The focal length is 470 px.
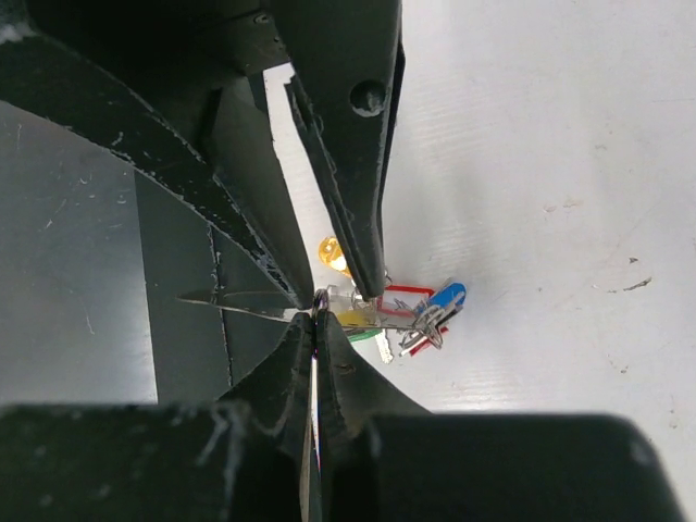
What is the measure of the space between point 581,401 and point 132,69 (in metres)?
0.328

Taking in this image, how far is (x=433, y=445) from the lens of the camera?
0.104 feet

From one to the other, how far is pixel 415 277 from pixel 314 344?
0.767 ft

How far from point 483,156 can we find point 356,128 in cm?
26.4

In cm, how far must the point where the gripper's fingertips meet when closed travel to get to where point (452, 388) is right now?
21.3

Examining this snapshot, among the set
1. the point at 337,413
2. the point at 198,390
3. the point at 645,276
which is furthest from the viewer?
the point at 198,390

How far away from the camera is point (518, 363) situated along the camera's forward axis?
1.065 ft

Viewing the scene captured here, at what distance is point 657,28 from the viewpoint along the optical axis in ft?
1.063

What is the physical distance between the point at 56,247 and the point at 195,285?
146 millimetres

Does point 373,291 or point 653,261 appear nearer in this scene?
point 373,291

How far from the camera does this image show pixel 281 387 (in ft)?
0.278

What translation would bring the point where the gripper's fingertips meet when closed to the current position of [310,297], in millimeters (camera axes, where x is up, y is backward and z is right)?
(6, -15, -3)

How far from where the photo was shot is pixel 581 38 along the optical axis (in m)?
0.332

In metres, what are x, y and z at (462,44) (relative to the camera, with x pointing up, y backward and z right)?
(0.158, -0.347, 0.083)

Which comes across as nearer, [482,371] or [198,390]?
[482,371]

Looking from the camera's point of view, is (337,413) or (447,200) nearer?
(337,413)

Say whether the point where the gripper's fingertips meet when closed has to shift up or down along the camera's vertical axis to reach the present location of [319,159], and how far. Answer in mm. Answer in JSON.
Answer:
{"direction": "up", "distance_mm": 42}

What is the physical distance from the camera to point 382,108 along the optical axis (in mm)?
93

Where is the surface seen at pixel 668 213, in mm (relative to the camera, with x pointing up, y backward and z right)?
(30, -314, 206)

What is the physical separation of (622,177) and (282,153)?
0.790 feet

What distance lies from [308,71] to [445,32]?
309mm

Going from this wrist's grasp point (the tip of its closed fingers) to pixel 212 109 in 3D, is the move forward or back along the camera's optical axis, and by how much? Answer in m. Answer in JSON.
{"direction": "back", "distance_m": 0.037}

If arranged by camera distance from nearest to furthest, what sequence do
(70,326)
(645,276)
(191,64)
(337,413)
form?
(337,413) → (191,64) → (645,276) → (70,326)

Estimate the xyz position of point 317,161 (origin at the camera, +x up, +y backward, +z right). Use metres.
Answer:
(0.023, -0.109, -0.007)

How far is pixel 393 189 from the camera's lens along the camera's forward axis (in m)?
0.350

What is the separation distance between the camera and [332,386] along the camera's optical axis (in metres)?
0.086

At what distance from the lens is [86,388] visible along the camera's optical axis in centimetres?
39.1
